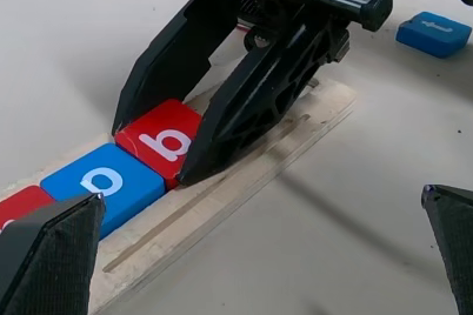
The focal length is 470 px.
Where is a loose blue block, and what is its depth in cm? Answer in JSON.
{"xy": [433, 31], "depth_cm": 25.5}
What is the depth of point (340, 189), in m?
0.176
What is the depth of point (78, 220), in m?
0.089
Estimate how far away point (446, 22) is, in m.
0.264
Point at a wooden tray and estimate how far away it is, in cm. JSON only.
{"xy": [238, 181], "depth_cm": 17.3}
